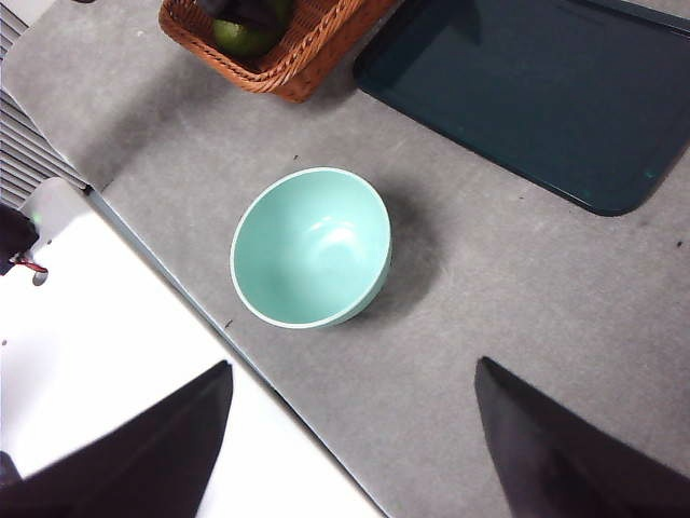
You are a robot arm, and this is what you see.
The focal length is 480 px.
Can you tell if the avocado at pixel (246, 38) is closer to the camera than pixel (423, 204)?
No.
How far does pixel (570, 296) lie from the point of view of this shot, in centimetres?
32.5 centimeters.
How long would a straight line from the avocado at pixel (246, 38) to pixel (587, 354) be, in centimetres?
39.6 centimeters.
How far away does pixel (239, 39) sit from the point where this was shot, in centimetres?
46.1 centimeters.
